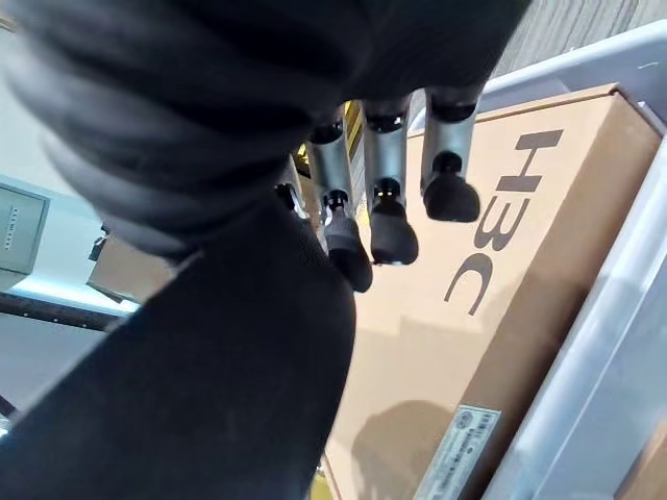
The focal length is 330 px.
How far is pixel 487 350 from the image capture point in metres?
0.25

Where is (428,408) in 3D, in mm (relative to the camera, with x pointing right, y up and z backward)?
(94, -120, -278)

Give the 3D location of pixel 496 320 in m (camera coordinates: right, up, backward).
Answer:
(0.137, -0.041, -0.251)

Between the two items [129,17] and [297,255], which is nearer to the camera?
[129,17]

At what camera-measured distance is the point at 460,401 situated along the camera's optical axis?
0.26 metres

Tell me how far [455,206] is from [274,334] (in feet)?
0.28

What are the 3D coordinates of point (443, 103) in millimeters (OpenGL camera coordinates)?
(40, 51, -104)

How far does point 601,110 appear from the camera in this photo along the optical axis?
222 millimetres

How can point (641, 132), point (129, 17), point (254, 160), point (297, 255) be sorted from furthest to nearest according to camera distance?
point (641, 132) > point (297, 255) > point (254, 160) > point (129, 17)

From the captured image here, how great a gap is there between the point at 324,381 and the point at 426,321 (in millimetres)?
256

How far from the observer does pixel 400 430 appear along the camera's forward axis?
295 millimetres

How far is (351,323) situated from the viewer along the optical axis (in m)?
0.09

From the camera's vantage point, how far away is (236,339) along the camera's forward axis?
0.07 m

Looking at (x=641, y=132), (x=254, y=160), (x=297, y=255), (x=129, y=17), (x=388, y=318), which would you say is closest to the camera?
(x=129, y=17)

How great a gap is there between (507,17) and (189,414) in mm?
101

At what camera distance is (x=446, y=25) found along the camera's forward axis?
0.07m

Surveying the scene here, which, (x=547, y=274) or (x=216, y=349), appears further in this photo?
(x=547, y=274)

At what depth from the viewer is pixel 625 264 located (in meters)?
0.23

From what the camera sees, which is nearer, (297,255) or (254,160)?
(254,160)

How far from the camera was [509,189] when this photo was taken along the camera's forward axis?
0.28 metres

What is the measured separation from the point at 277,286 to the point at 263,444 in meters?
0.03

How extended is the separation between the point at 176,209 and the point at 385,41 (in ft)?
0.17

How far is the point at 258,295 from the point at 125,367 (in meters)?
0.03
